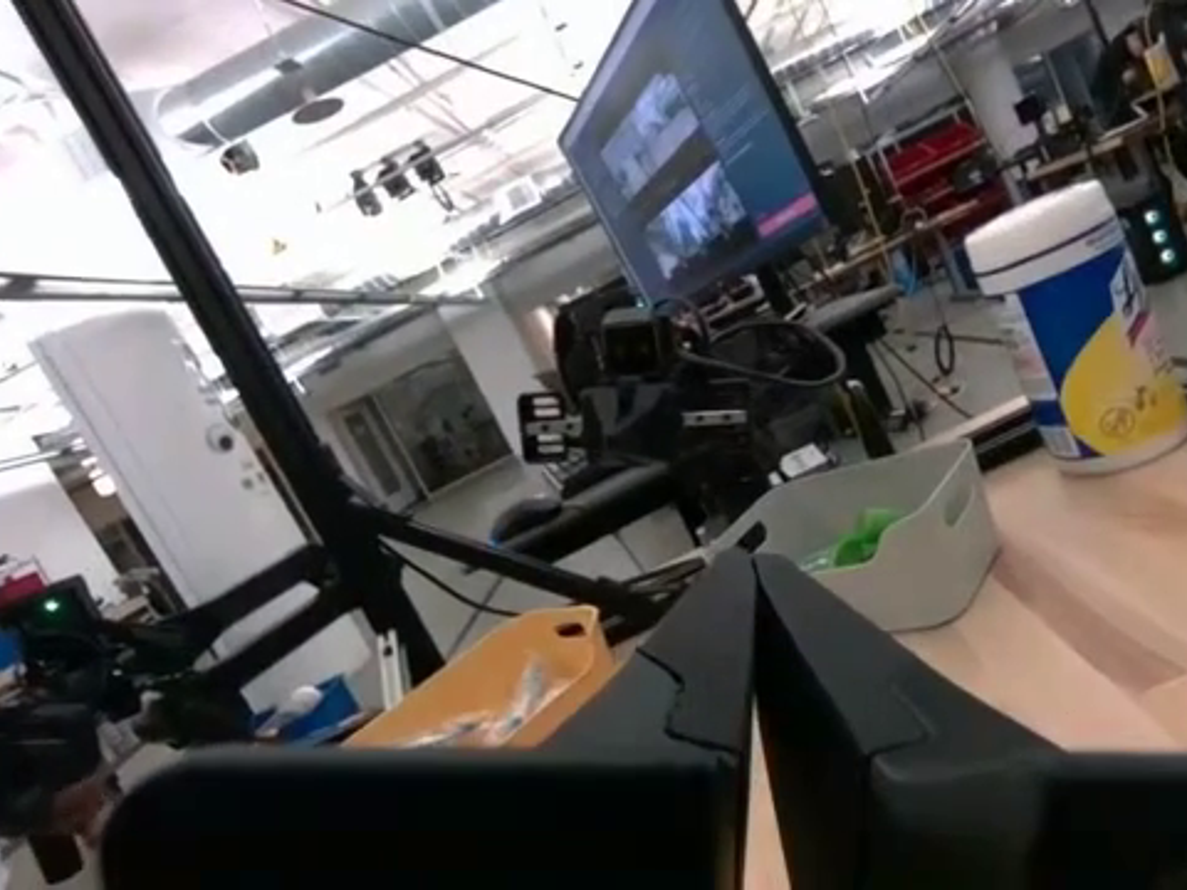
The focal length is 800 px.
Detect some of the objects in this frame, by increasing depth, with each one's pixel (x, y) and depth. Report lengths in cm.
- white plastic bin: [926, 569]; 52.5 cm
- green object: [856, 547]; 60.0 cm
- orange plastic bin: [574, 658]; 68.8 cm
- computer monitor: [683, 142]; 122.9 cm

